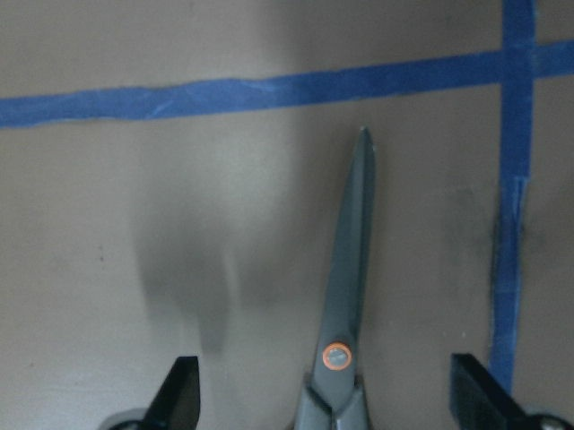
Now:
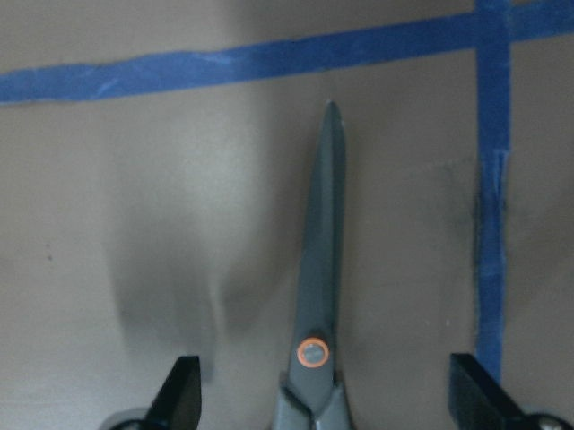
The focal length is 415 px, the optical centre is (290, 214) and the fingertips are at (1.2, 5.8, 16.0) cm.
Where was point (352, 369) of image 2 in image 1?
[371, 373]
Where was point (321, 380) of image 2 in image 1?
[343, 382]
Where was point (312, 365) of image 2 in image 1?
[335, 367]
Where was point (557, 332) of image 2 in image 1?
[568, 348]
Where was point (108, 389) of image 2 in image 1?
[146, 379]
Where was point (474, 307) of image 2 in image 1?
[489, 321]
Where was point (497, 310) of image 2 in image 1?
[511, 325]
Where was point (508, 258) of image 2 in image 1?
[524, 278]
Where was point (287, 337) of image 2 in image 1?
[313, 340]
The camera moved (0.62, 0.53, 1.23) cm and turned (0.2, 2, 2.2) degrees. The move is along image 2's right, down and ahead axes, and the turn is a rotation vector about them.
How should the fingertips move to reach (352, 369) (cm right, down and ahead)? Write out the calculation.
Same point in image 1: (371, 373)
Lens distortion: small, but the shift is too small to rely on once the turn is undone
Estimated depth: about 15.3 cm
Right of the camera = (x - centre x) * depth / focal length = (352 - 290) * 15.3 / 415 = 2.3 cm
Down from the camera = (y - centre y) * depth / focal length = (369 - 214) * 15.3 / 415 = 5.7 cm
From the fingertips = (right, down, depth) - fingertips = (2.3, 5.7, 15.3) - (1.2, 5.8, 16.0) = (1.1, -0.1, -0.7) cm
Is that point where the fingertips would close? yes
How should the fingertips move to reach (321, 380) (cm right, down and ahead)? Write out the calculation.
Same point in image 1: (343, 382)
Lens distortion: small
Corrected for the turn = (343, 382) rotated by (-0.2, -2, -2.2) degrees = (335, 381)
Shift in x = 335 - 321 = 14 px
Pixels from centre = 335 - 290 = 45 px
Depth = (focal length * move right - pixels from centre * move ahead) / shift = (415 * 0.62 - 45 * 1.23) / 14 = (257.3 - 55.35) / 14 = 201.95 / 14 = 14.4 cm
Right of the camera = (x - centre x) * depth / focal length = (321 - 290) * 14.4 / 415 = 1.1 cm
Down from the camera = (y - centre y) * depth / focal length = (380 - 214) * 14.4 / 415 = 5.8 cm
From the fingertips = (right, down, depth) - fingertips = (1.1, 5.8, 14.4) - (1.2, 5.8, 16.0) = (-0.1, 0.0, -1.6) cm
Is that point where the fingertips would close? yes
